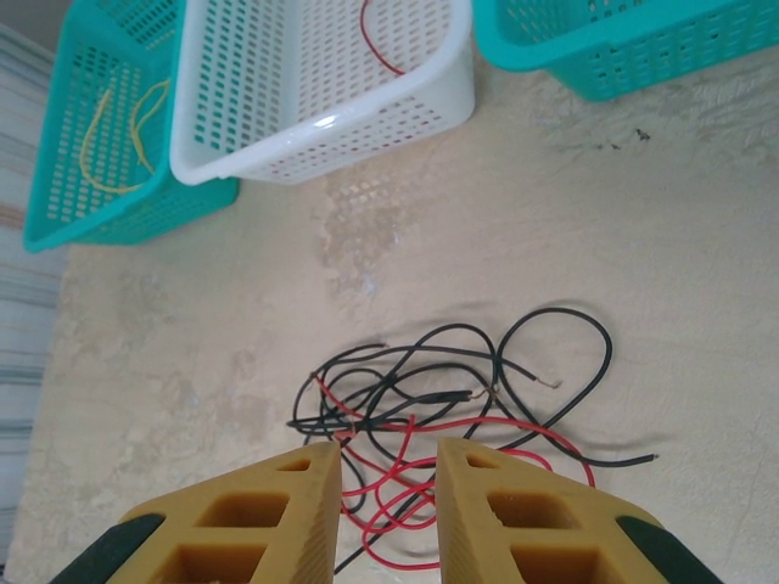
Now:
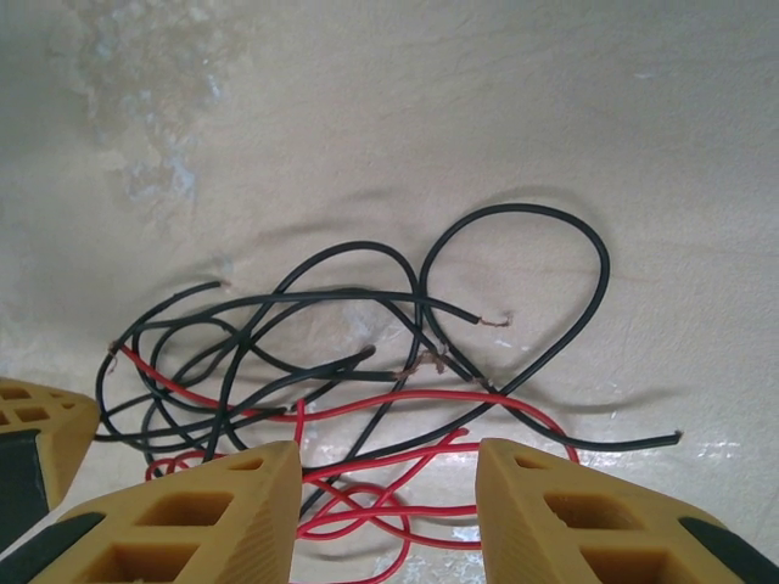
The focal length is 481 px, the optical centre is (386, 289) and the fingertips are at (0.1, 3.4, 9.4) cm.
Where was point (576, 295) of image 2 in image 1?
[593, 368]
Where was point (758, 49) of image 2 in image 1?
[698, 235]
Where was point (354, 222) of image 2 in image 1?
[463, 316]
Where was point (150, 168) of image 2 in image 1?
[351, 279]
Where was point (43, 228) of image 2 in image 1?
[281, 308]
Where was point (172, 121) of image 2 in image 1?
[369, 254]
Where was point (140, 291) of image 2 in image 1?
[329, 349]
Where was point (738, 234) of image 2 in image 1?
[694, 337]
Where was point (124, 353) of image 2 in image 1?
[316, 380]
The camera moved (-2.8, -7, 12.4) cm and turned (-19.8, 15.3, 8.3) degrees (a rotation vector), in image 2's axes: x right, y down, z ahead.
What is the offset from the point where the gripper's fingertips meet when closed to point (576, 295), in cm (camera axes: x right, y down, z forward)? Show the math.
Match in image 1: (593, 368)
Lens distortion: small
With the camera's turn undone = (593, 368) rotated by (19.8, -15.3, -8.3) degrees = (451, 180)
Shift in x = 451 - 576 = -125 px
Pixels from centre = 451 - 386 = 65 px
Depth = (focal length * move right - pixels from centre * move ahead) / shift = (481 * (-2.8) - 65 * 12.4) / (-125) = (-1346.8 - 806) / (-125) = -2152.8 / (-125) = 17.2 cm
Right of the camera = (x - centre x) * depth / focal length = (576 - 386) * 17.2 / 481 = 6.8 cm
Down from the camera = (y - centre y) * depth / focal length = (295 - 289) * 17.2 / 481 = 0.2 cm
From the fingertips = (right, down, depth) - fingertips = (6.8, 0.2, 17.2) - (0.1, 3.4, 9.4) = (6.7, -3.2, 7.8) cm
If I closed now, would that point be between the fingertips? no
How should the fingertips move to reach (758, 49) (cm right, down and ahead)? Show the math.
Match in image 1: (698, 235)
Lens distortion: small
With the camera's turn undone = (698, 235) rotated by (19.8, -15.3, -8.3) degrees = (540, 34)
Shift in x = 540 - 758 = -218 px
Pixels from centre = 540 - 386 = 154 px
Depth = (focal length * move right - pixels from centre * move ahead) / shift = (481 * (-2.8) - 154 * 12.4) / (-218) = (-1346.8 - 1909.6) / (-218) = -3256.4 / (-218) = 14.9 cm
Right of the camera = (x - centre x) * depth / focal length = (758 - 386) * 14.9 / 481 = 11.5 cm
Down from the camera = (y - centre y) * depth / focal length = (49 - 289) * 14.9 / 481 = -7.4 cm
From the fingertips = (right, down, depth) - fingertips = (11.5, -7.4, 14.9) - (0.1, 3.4, 9.4) = (11.4, -10.8, 5.5) cm
If I closed now, would that point be between the fingertips? no
